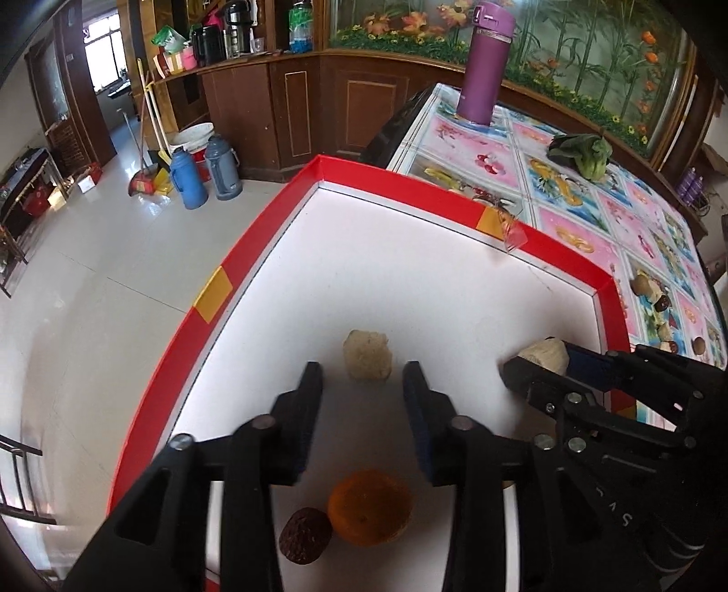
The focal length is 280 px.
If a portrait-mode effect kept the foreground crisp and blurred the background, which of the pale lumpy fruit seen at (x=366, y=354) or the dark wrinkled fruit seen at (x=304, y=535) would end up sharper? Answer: the dark wrinkled fruit
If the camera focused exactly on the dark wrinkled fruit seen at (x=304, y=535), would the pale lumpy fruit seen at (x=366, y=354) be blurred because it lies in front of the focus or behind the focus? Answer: behind the focus
